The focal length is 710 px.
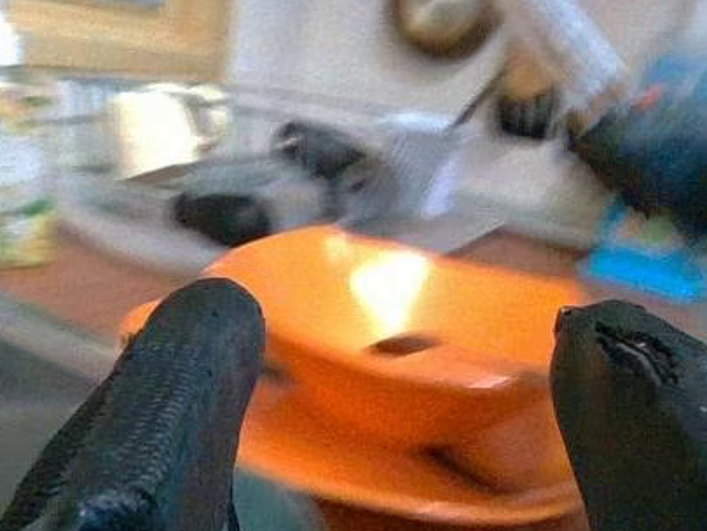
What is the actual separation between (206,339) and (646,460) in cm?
5.0

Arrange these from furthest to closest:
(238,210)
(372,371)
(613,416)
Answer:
1. (238,210)
2. (372,371)
3. (613,416)

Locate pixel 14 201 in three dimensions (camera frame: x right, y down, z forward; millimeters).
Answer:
(-217, -41, 448)

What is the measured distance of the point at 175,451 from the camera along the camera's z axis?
6.4 centimetres

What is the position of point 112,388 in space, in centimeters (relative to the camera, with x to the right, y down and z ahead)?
(-2.5, 1.3, 7.2)

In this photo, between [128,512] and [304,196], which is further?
[304,196]

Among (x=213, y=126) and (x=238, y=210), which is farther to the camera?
(x=213, y=126)

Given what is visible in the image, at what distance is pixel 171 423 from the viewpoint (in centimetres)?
6.6

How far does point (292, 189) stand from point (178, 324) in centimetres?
58.7

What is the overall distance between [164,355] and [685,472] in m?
0.054

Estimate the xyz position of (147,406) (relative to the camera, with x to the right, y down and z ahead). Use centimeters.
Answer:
(-2.0, 1.4, 6.8)

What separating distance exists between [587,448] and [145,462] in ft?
0.189

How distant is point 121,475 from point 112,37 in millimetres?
694

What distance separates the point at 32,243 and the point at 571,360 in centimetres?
44.0

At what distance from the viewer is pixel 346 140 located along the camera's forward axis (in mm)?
732

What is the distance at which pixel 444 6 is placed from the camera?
0.823m

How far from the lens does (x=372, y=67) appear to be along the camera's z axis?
0.916 meters

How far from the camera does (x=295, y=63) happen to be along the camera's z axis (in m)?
0.933

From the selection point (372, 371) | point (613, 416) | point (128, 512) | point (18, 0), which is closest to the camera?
point (128, 512)

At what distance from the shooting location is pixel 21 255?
461 millimetres

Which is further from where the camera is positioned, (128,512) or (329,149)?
(329,149)

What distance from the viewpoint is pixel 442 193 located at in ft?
2.437

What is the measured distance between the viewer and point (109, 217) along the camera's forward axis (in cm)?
54.8
